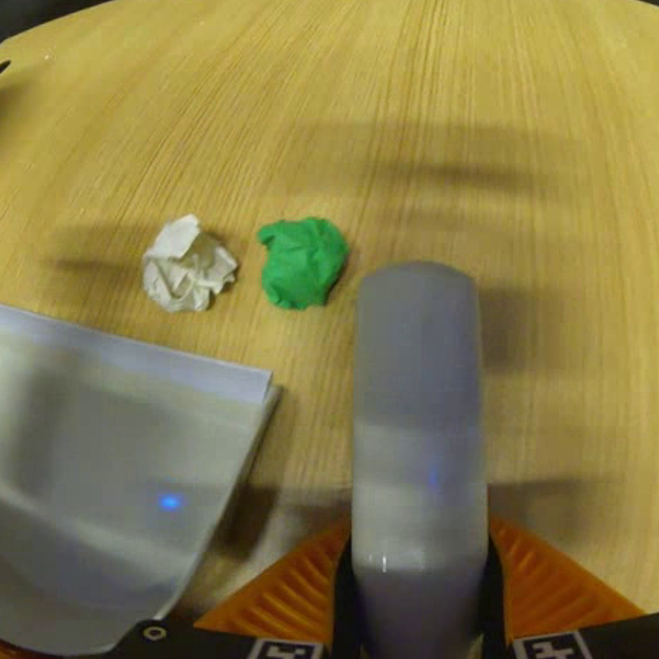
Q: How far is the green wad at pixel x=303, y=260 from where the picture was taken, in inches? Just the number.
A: 6.6
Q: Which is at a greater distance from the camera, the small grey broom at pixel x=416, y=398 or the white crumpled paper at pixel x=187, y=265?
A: white crumpled paper
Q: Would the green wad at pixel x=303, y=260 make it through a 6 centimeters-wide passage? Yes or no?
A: yes
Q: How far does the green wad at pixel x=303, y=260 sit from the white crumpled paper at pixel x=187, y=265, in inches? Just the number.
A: 1.9
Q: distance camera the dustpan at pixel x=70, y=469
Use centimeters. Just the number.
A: 15.4
